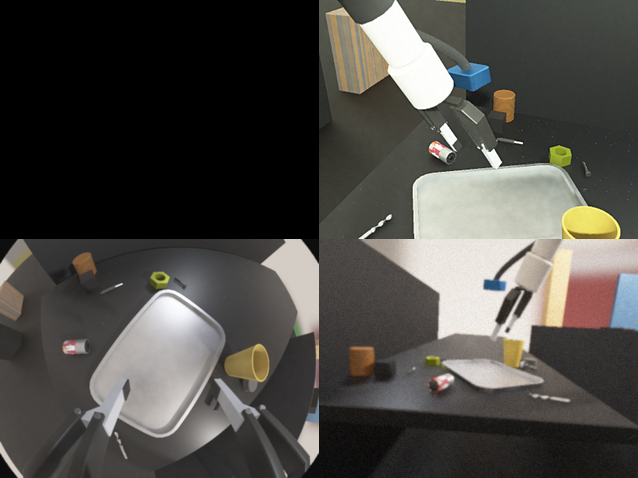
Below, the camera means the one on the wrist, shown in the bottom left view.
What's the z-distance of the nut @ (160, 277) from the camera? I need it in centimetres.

I'd say 22.4 cm.

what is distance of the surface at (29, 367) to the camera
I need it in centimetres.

It's about 69.0 cm away.

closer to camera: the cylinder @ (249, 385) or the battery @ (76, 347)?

Going with the battery.

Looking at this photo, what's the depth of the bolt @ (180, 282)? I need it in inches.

It's about 9.2 in away.

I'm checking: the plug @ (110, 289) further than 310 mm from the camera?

no

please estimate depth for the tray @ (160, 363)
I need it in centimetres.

Looks like 20.7 cm.

